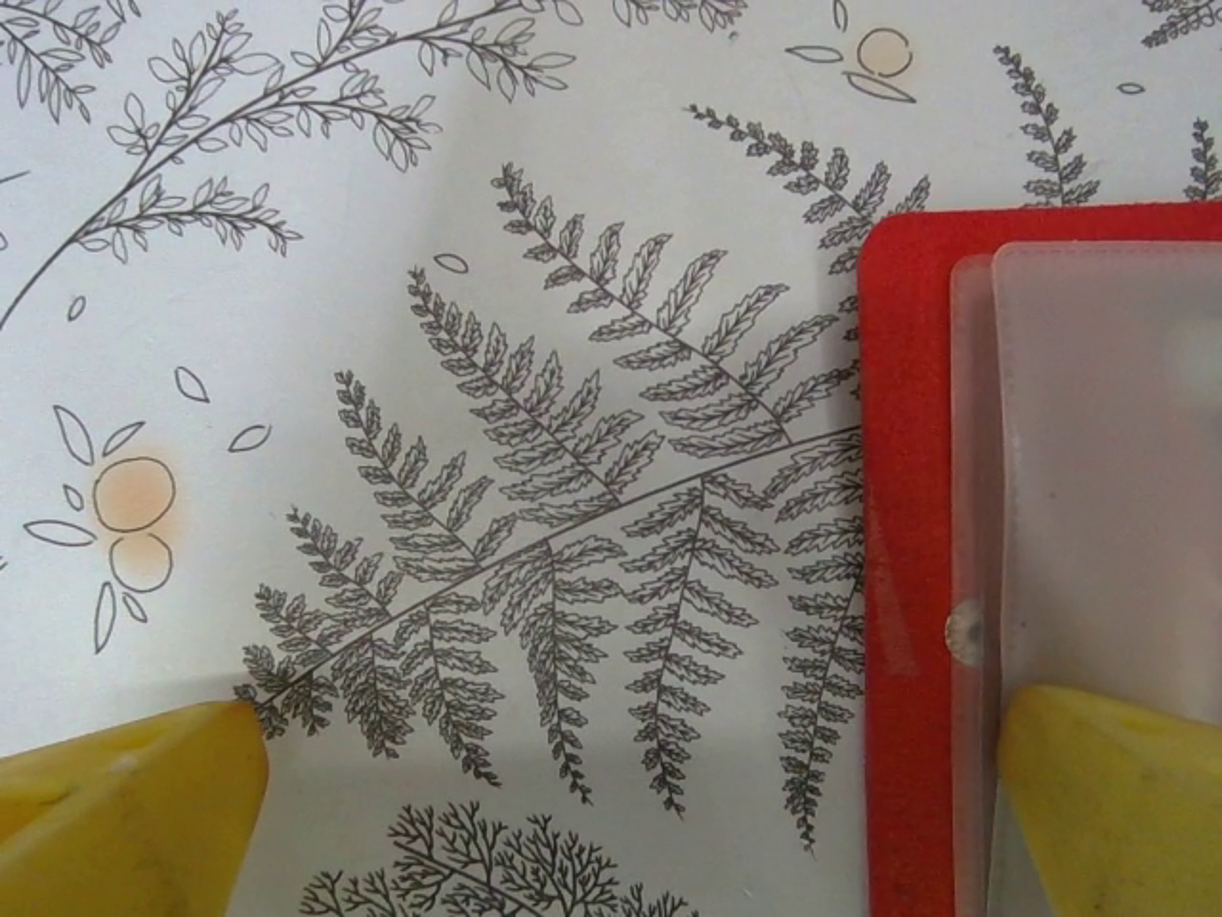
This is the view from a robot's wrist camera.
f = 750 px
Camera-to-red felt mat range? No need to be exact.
I'd say 98 millimetres.
